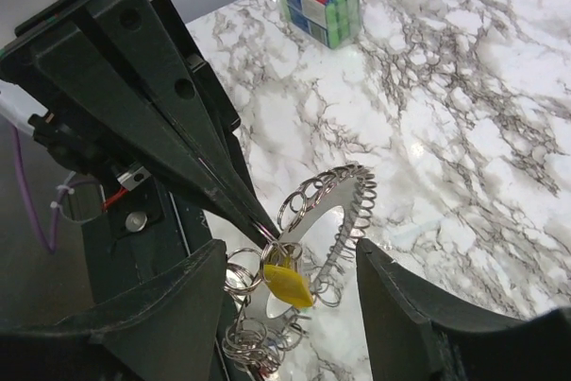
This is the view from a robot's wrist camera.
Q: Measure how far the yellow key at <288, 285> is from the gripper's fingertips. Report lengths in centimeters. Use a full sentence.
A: From the end effector fingertips to the yellow key at <288, 285> it is 4.5 centimeters.
